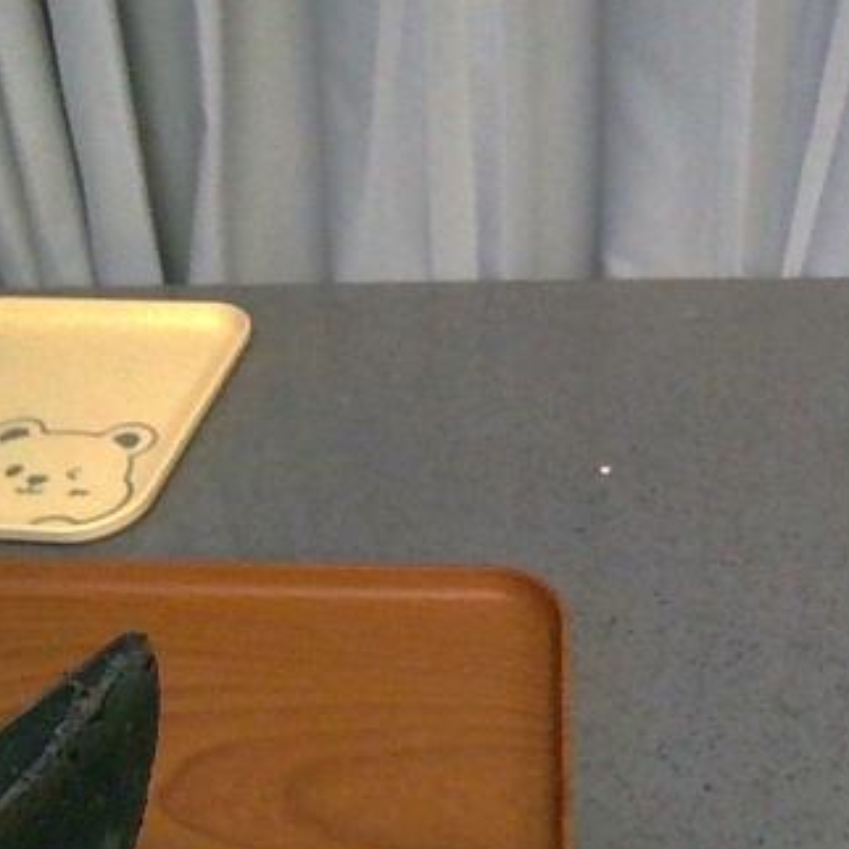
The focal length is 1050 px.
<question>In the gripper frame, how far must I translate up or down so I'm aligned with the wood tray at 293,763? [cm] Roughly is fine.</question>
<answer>down by 22</answer>
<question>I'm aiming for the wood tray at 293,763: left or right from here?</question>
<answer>left</answer>
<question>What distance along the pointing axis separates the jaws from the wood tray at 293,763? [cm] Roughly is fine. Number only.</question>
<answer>19</answer>
